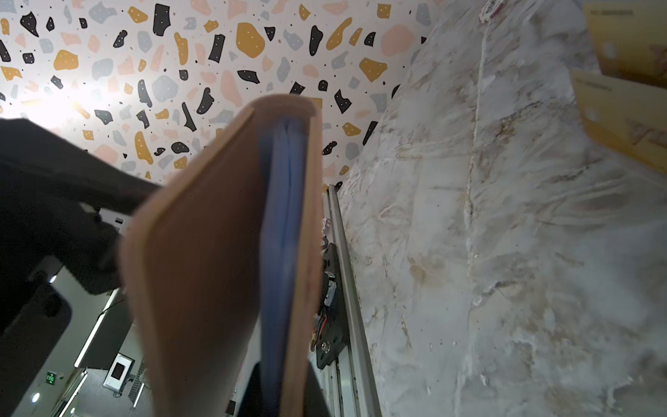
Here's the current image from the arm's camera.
Of point (x=49, y=320) and point (x=653, y=303), is the latter farther from the camera?
yes
Of point (x=502, y=274) and point (x=295, y=354), is the latter farther from the camera?
no
Of point (x=409, y=242) and point (x=22, y=321), is the latter farther from the camera?
no
